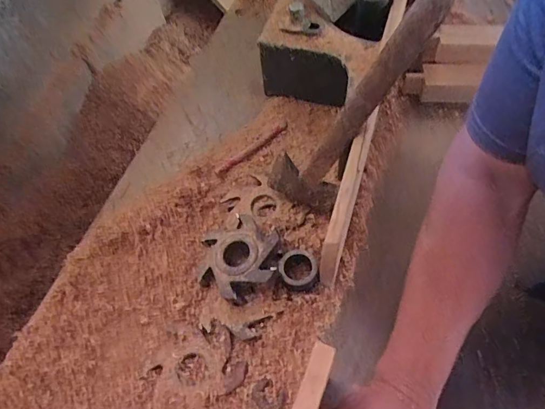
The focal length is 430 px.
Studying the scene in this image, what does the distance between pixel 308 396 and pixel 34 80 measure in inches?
44.54

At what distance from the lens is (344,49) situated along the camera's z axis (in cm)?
60.1

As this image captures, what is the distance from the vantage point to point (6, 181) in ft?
3.589

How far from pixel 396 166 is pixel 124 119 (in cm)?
95.0

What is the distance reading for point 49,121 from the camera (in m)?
1.193

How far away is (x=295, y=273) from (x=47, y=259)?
862 millimetres

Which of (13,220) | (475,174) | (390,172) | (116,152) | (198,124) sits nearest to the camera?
(475,174)

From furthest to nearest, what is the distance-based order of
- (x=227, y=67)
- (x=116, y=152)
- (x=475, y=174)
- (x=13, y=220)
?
(x=116, y=152) → (x=13, y=220) → (x=227, y=67) → (x=475, y=174)

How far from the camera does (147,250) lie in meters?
0.572

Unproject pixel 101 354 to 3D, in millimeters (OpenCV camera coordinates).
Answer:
(-204, 179, 506)

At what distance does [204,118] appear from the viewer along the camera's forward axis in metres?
0.701

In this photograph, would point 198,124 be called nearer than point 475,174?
No

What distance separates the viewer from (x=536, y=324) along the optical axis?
1.585 ft

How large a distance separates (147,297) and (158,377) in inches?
4.02

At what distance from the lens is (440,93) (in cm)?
66.7

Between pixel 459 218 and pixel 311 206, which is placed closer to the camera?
pixel 459 218

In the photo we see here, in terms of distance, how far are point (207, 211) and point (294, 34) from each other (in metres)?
0.277

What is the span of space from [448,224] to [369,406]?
18.4cm

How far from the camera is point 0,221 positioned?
1.063 metres

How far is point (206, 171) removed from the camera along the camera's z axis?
0.627m

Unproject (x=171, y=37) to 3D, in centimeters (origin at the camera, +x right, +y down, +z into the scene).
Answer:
(-33.2, -54.8, 139.8)

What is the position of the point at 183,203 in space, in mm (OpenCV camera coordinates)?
(-126, -1, 599)

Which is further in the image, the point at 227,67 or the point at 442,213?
the point at 227,67
